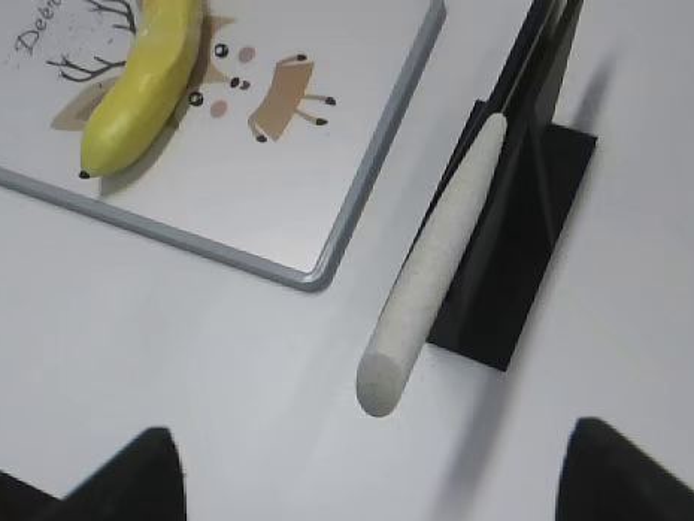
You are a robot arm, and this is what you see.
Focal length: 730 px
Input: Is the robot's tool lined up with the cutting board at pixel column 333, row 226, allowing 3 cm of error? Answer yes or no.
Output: no
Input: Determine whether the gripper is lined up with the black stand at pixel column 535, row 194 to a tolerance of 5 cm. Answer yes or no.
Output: no
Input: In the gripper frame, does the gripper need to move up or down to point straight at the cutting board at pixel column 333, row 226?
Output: down
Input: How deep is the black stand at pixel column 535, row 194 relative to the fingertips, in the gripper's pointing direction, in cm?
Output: 26.6
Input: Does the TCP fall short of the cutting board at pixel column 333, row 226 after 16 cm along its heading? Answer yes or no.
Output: yes
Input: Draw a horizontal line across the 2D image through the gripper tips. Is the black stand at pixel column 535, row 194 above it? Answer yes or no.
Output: yes
